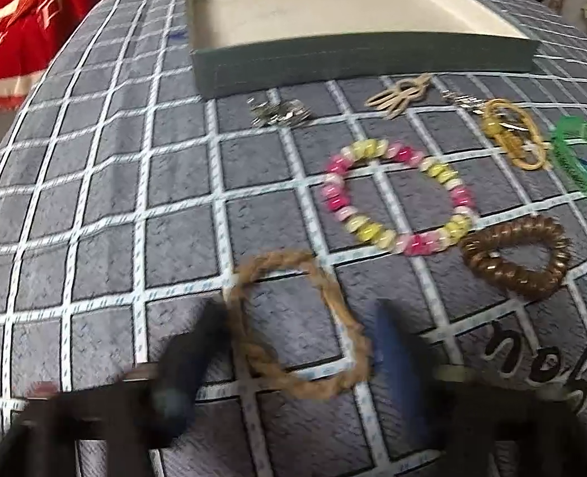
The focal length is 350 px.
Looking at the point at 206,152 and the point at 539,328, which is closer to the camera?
the point at 539,328

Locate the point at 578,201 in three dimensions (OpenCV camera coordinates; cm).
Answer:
(17.6, -2.0, 15.9)

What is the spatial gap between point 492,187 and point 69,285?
0.719ft

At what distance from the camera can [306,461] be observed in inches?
3.96

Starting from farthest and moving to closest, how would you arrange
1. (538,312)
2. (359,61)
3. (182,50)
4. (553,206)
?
1. (182,50)
2. (359,61)
3. (553,206)
4. (538,312)

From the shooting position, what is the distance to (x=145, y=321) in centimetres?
12.8

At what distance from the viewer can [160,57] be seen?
0.237m

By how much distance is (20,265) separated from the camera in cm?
14.0

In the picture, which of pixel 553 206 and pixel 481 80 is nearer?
pixel 553 206

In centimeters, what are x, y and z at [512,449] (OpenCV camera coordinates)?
(8.4, 8.4, 9.5)

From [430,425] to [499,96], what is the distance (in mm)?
242

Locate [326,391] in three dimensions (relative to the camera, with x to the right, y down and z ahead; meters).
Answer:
(0.011, 0.054, 0.113)

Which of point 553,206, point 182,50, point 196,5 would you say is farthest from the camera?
point 196,5

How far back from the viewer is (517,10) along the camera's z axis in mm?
354

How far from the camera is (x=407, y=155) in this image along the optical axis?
166mm

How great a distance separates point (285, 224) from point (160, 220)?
59 millimetres

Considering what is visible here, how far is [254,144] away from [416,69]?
13.7cm

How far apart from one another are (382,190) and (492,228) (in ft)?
0.186

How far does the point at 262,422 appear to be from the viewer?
108mm

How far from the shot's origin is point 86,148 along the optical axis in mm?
183

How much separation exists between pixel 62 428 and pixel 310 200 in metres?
0.133

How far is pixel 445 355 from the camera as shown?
0.119 meters

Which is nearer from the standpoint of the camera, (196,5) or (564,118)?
(564,118)
